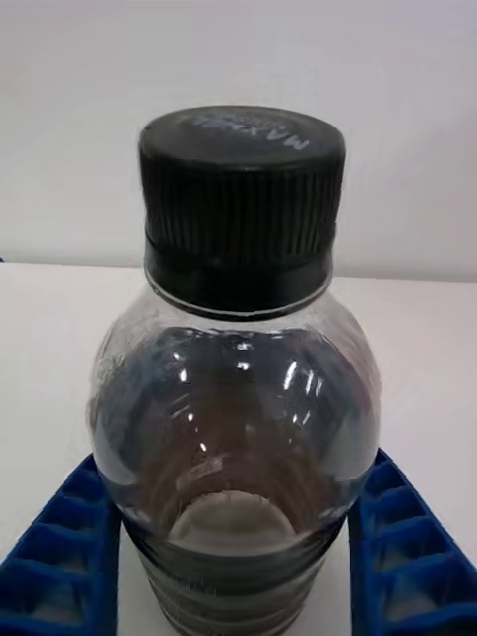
<question>Estimate how far the spot at x=414, y=207 lies from the spot at x=42, y=108 in the physical scene.</question>
<answer>27.7 cm</answer>
<question>Measured from the camera, is the spot at x=414, y=207 farther than the spot at x=235, y=25? Answer yes or no.</question>
<answer>yes</answer>
<question>What's the camera depth reading for the spot at x=440, y=484?</question>
<answer>19.7 cm</answer>
